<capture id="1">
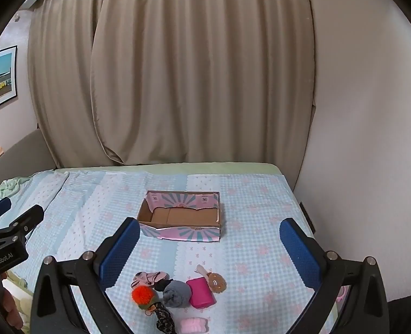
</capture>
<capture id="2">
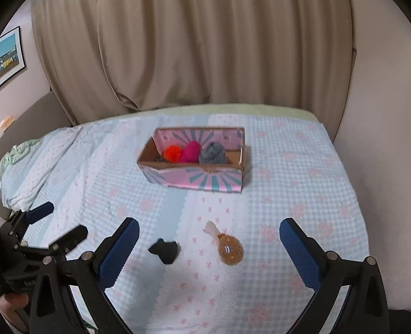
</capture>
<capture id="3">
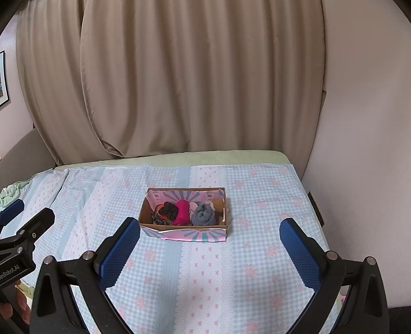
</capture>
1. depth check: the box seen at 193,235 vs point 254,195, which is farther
It would be point 254,195.
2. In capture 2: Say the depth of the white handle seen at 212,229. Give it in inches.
Roughly 14.8 inches from the viewpoint.
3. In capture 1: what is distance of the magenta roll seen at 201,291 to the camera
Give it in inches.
14.4 inches or so.
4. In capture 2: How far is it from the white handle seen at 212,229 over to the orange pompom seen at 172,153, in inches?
Roughly 10.3 inches in a straight line.
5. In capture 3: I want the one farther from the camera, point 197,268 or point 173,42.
Looks like point 173,42.
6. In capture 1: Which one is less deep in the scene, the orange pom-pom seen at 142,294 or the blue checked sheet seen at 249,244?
That would be the orange pom-pom.
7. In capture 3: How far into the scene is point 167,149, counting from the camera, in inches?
Maybe 38.2 inches.
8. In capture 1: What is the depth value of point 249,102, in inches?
Maybe 33.5 inches.
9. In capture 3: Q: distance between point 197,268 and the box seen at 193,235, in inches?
Estimated: 4.4 inches.
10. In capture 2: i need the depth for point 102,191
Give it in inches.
19.9 inches.
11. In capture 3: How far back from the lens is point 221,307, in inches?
13.5 inches.
